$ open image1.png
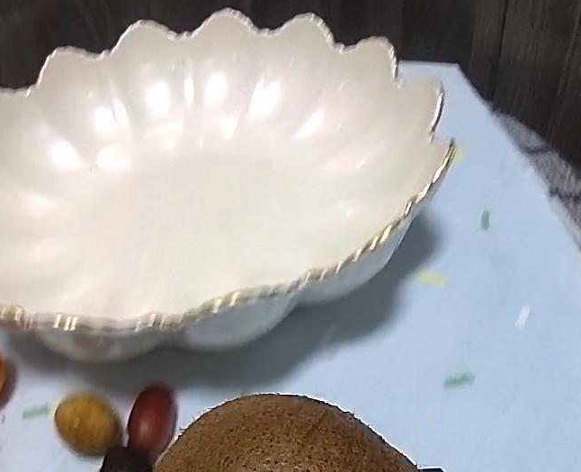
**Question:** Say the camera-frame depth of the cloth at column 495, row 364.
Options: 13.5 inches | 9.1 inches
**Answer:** 9.1 inches

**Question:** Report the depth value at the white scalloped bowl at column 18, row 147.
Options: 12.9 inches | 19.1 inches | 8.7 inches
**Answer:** 12.9 inches

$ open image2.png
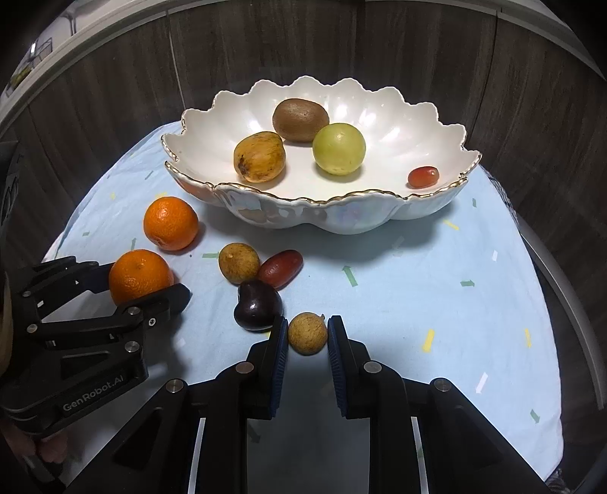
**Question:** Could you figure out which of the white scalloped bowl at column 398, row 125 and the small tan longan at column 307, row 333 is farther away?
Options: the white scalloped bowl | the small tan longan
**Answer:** the white scalloped bowl

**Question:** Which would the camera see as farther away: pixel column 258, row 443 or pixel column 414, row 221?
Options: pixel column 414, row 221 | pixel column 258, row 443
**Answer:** pixel column 414, row 221

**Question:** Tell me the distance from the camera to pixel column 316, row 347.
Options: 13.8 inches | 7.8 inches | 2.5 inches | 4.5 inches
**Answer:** 4.5 inches

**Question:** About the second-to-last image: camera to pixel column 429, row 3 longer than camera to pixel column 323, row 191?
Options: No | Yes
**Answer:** Yes

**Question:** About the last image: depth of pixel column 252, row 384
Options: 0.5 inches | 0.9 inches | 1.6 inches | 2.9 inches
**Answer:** 2.9 inches

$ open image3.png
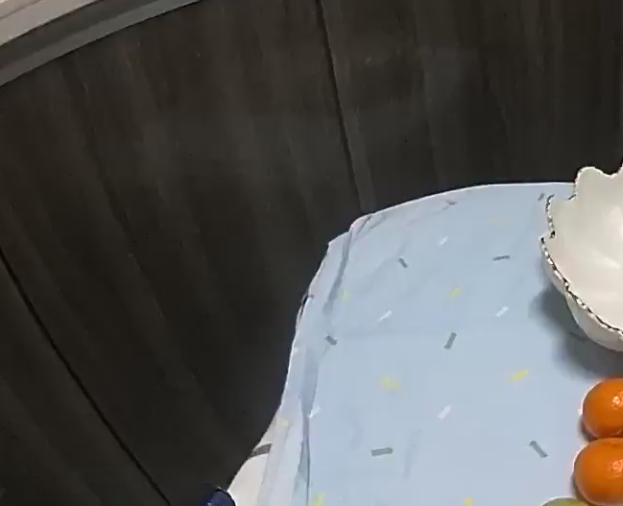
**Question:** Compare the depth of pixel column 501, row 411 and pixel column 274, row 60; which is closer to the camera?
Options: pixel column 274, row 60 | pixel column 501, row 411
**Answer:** pixel column 501, row 411

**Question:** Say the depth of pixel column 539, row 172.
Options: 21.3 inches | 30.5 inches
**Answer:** 30.5 inches

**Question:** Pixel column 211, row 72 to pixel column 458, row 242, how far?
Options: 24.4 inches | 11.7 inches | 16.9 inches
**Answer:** 11.7 inches

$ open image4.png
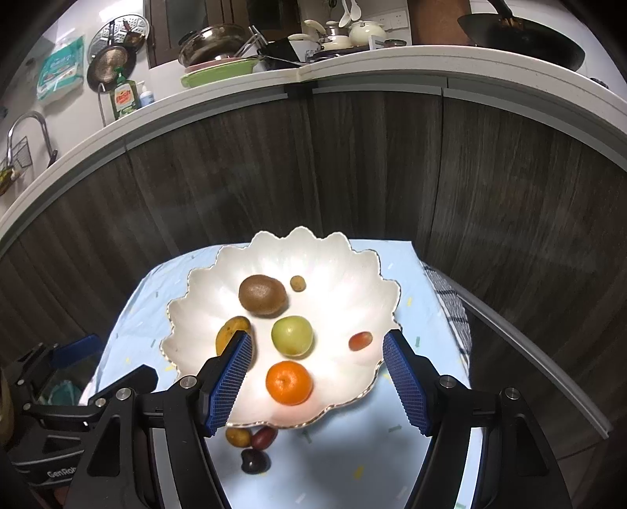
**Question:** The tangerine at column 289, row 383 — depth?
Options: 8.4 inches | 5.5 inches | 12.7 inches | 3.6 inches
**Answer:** 8.4 inches

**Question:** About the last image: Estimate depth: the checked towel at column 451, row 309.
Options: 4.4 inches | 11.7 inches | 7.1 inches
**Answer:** 11.7 inches

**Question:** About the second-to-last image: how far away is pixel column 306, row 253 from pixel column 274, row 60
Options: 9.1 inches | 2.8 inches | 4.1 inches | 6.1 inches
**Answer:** 9.1 inches

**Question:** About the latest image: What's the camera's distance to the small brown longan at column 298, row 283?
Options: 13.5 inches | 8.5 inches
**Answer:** 13.5 inches

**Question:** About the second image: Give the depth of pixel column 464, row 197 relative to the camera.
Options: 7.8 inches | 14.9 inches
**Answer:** 7.8 inches

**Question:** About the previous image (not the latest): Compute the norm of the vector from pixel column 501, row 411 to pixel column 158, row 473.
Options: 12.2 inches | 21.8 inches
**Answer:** 21.8 inches

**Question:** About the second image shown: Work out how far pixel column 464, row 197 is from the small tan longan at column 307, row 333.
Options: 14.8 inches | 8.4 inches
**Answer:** 8.4 inches

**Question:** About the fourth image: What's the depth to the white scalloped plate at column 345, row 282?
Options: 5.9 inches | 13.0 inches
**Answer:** 13.0 inches

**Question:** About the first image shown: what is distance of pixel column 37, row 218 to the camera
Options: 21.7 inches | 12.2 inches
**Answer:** 12.2 inches

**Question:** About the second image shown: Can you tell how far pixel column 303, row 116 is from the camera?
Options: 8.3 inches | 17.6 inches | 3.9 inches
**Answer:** 8.3 inches

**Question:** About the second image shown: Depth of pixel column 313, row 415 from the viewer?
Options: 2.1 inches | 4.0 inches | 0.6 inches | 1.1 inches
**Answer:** 4.0 inches

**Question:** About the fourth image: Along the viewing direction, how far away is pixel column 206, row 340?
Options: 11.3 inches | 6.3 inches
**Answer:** 11.3 inches

